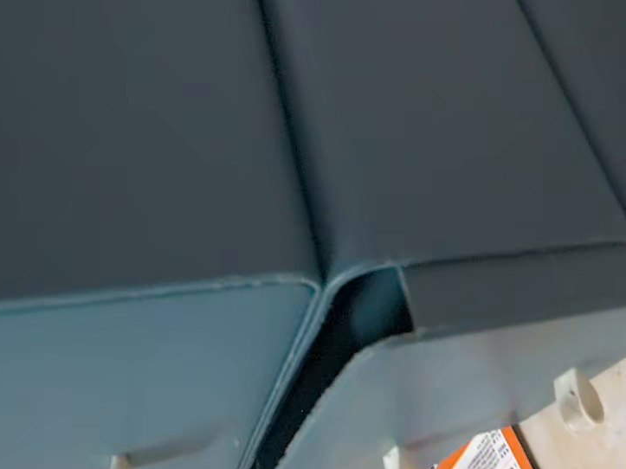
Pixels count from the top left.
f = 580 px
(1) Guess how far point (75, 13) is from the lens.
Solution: It's 11 centimetres away.
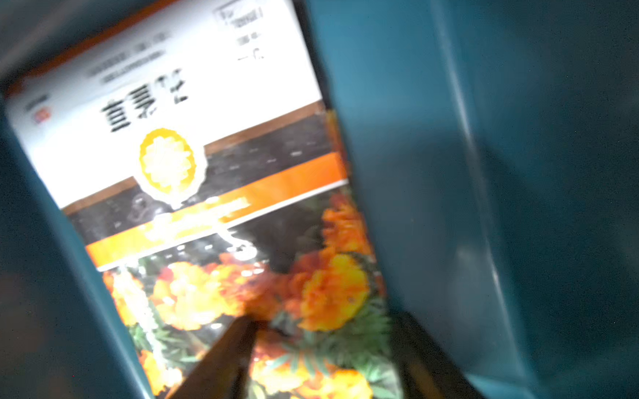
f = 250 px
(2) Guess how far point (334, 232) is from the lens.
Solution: It's 9 centimetres away.
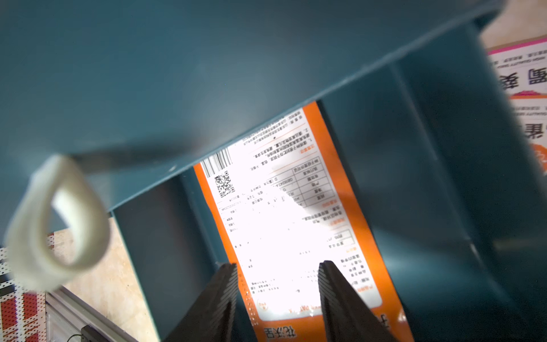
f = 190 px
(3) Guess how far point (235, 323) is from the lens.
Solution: It's 17 centimetres away.
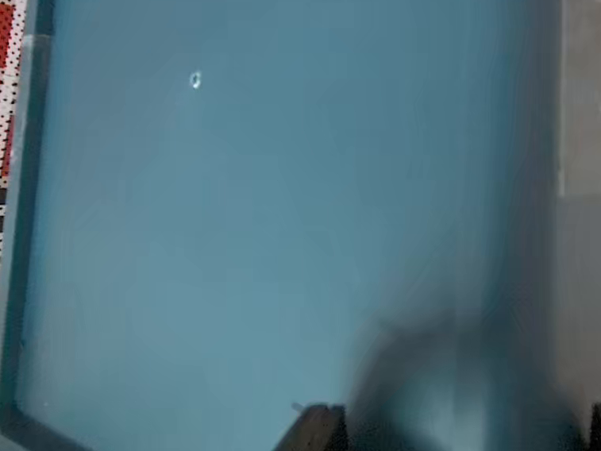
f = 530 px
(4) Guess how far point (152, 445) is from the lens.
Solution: It's 15 centimetres away.
